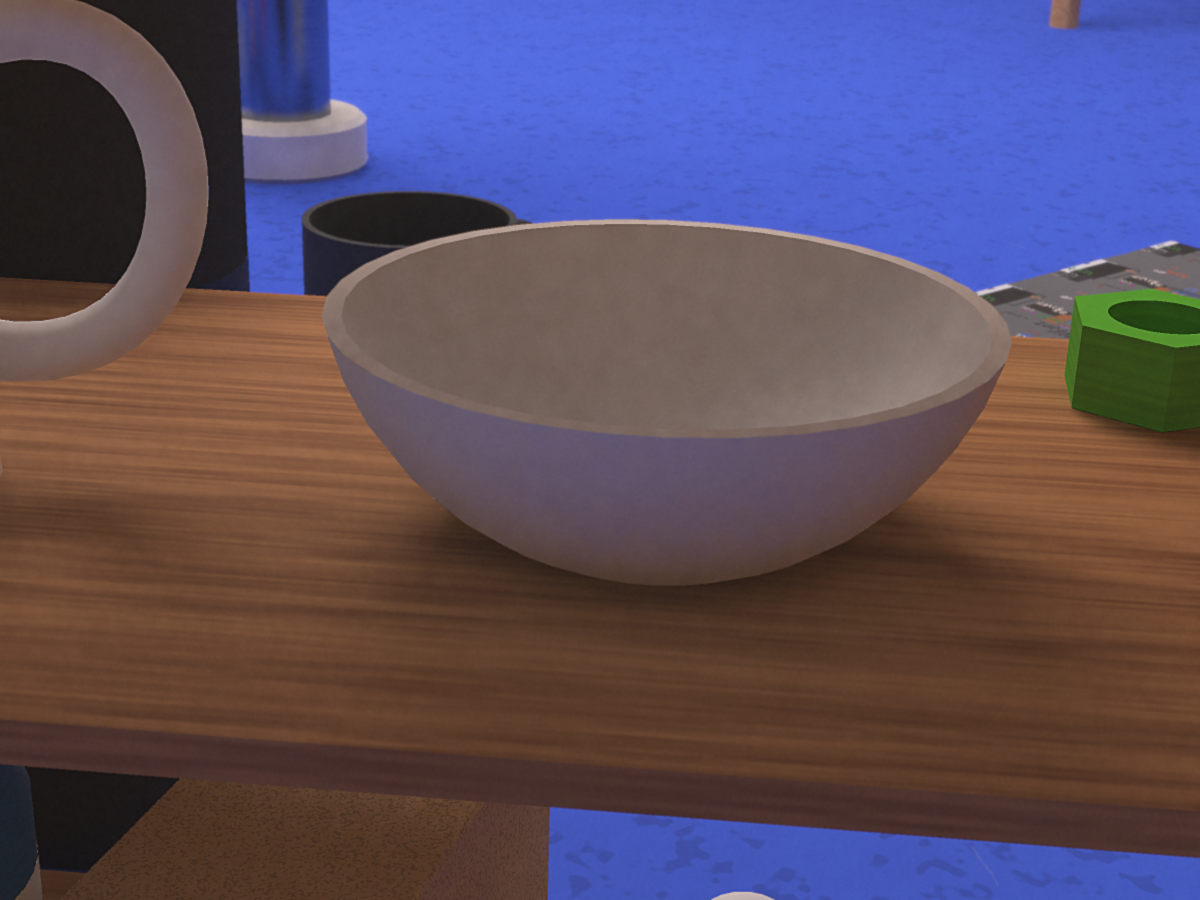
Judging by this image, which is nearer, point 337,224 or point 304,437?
point 304,437

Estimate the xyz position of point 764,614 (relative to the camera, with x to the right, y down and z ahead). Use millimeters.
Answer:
(24, 24, 272)

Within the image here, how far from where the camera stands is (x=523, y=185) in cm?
116.6

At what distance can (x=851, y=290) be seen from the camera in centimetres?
32.2

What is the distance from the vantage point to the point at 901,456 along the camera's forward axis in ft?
0.832

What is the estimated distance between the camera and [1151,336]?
0.344m

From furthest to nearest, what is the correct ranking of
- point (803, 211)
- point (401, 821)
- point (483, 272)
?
point (803, 211)
point (401, 821)
point (483, 272)

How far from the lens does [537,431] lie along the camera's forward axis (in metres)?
0.242

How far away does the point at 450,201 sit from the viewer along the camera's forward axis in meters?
0.797

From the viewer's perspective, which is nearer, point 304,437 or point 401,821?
point 304,437

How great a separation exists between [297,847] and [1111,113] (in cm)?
121.6

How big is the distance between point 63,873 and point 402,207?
396 millimetres

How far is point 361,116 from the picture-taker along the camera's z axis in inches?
46.58

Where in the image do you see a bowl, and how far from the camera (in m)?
[663, 365], 0.332 m

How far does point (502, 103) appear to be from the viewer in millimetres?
1395

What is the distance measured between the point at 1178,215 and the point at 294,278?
0.553 m

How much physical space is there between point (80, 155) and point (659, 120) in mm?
971

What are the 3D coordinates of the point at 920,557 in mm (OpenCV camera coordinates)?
(51, 17, 291)
